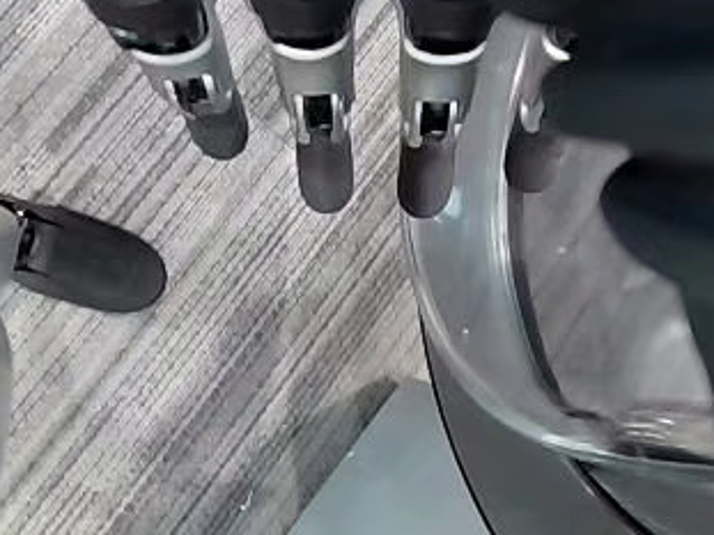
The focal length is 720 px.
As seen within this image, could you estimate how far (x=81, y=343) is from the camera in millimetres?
533

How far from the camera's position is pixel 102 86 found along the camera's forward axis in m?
0.530

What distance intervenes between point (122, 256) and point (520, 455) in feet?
1.084

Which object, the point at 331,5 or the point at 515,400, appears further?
the point at 515,400

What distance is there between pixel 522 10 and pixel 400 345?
55.5cm

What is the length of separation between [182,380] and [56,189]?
0.166 meters

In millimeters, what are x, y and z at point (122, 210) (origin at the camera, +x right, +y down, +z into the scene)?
(-171, -41, 538)

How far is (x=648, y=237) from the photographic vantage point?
0.072 m

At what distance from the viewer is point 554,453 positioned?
307 mm

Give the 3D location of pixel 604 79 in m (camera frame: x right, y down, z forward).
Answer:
(0.023, -0.018, 0.067)

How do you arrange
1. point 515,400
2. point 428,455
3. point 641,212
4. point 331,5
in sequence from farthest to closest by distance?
point 428,455, point 515,400, point 331,5, point 641,212

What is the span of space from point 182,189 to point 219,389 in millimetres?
158

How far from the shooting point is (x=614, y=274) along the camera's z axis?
0.918ft

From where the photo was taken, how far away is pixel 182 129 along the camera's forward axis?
1.802 ft

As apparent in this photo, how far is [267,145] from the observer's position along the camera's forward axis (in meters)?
0.571

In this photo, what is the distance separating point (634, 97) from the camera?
0.212ft

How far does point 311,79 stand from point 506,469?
9.91 inches

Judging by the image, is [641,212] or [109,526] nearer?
[641,212]

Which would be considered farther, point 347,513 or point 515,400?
point 347,513

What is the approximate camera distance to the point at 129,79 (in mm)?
535

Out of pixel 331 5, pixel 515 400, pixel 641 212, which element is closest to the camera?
pixel 641 212

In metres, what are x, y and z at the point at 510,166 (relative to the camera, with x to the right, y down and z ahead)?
(0.033, -0.021, 0.152)

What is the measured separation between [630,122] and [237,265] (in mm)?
516
